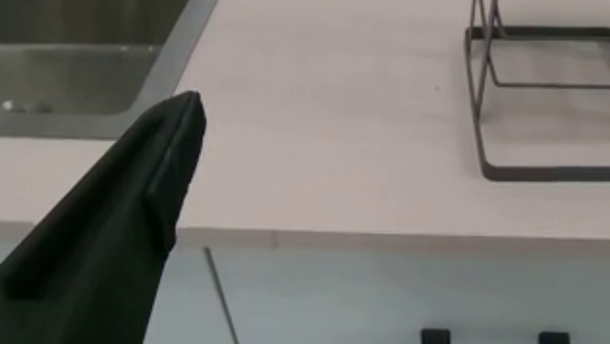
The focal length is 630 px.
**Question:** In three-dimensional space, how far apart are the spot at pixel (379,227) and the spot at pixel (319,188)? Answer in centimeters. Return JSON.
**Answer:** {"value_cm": 4.6}

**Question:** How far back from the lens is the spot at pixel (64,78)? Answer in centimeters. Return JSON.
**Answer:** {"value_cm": 77.9}

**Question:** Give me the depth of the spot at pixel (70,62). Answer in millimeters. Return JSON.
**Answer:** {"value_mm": 801}

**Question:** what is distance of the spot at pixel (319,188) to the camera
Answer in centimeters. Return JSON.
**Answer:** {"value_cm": 36.9}

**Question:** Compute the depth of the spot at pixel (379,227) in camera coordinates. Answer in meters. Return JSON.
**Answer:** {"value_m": 0.344}

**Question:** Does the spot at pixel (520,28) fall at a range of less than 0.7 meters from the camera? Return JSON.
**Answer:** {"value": true}

